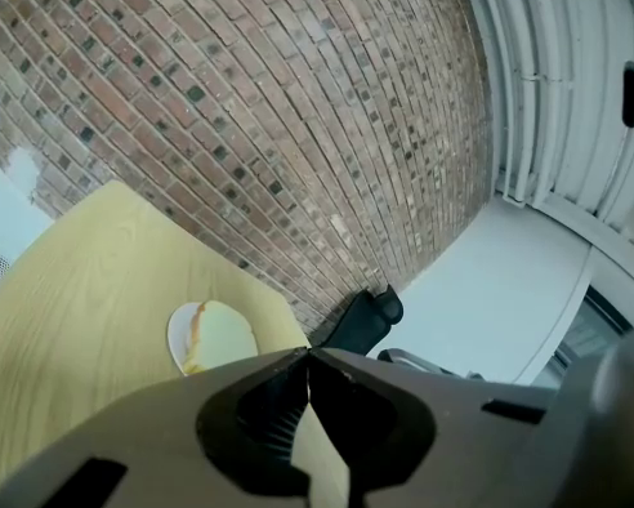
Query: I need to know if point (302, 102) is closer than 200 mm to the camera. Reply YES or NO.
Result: NO
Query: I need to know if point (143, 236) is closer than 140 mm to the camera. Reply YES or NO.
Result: NO
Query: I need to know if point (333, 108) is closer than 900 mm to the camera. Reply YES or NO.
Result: YES
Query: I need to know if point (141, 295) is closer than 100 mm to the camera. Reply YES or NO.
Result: NO
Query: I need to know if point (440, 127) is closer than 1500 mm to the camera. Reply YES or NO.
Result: YES
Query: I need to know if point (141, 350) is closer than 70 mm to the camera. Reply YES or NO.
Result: NO
